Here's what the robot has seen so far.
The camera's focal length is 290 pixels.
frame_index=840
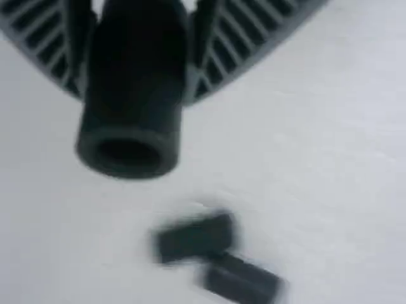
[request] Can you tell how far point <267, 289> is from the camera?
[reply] 20.7 centimeters
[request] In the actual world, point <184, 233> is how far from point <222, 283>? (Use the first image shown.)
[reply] 4.7 centimeters
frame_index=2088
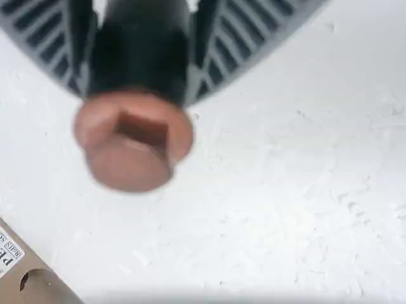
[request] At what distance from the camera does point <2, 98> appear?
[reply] 24.0 centimeters
